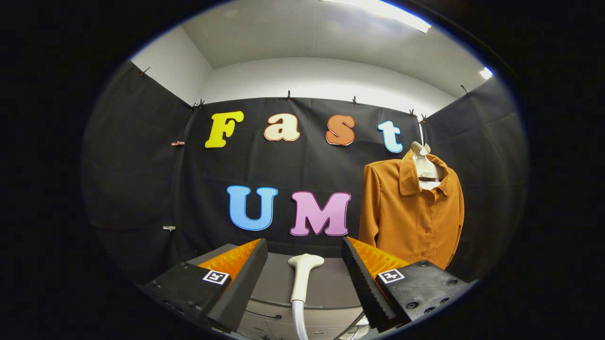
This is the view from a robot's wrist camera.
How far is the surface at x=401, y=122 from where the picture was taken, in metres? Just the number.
1.08
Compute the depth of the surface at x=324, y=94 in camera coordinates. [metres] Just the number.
1.13
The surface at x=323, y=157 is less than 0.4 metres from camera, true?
Nope.
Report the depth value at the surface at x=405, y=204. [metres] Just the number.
0.38
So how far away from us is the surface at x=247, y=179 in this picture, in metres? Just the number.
0.96
